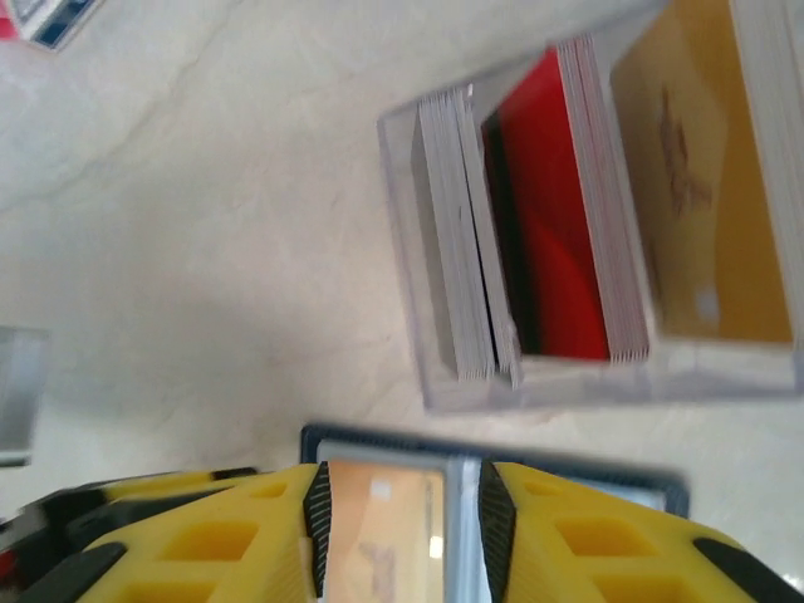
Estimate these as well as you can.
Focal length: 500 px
would 5.2 centimetres of forward travel leave the gripper short of the red card located at (x=553, y=239)
yes

Is the red card located at (x=553, y=239) left or right of the gripper, and by how much?
4.5 centimetres right

How far forward is the yellow-brown card located at (x=691, y=163), measured from the fingertips along where the gripper points?
around 6.0 centimetres

Does the yellow-brown card located at (x=691, y=163) lie left or right of the jaws?
right

